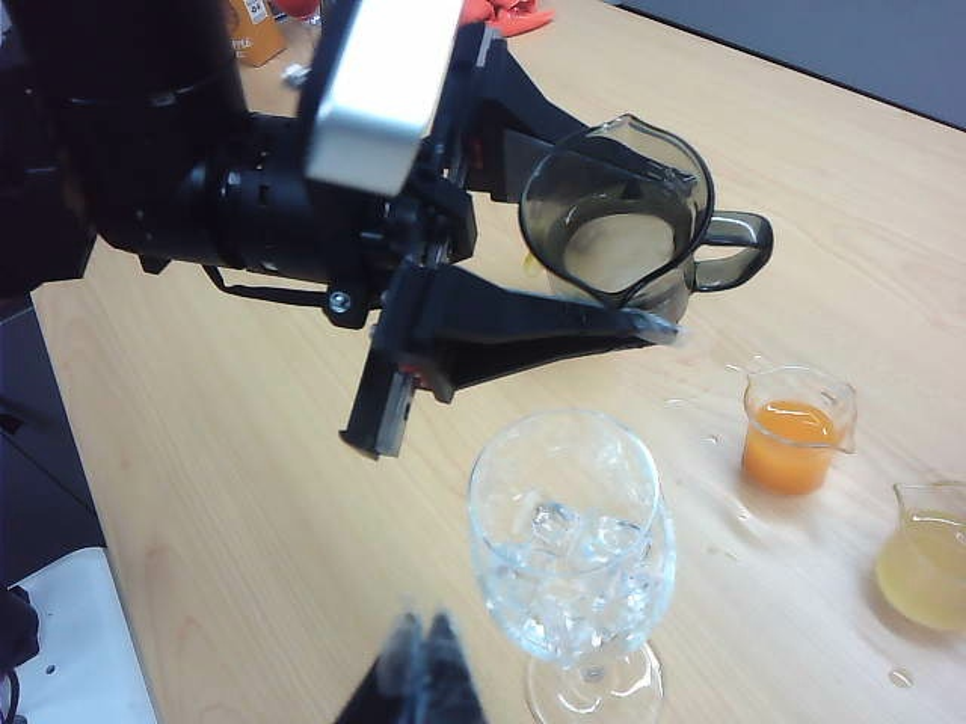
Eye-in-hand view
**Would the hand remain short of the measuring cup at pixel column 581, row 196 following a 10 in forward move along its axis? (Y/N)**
N

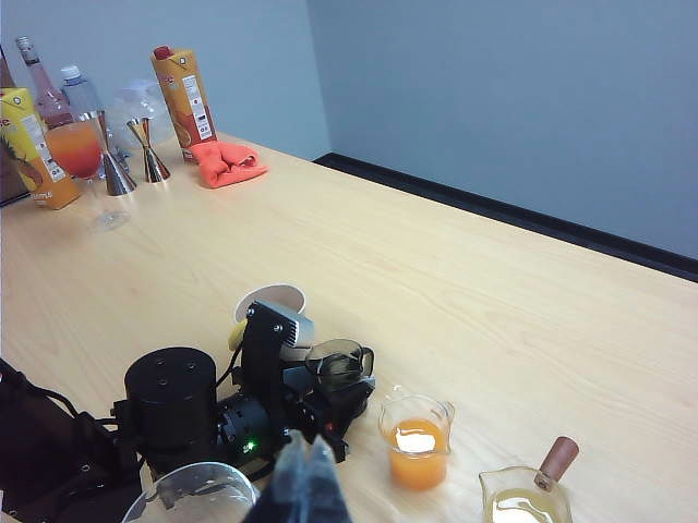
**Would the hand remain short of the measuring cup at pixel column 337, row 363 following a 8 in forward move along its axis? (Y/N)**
Y

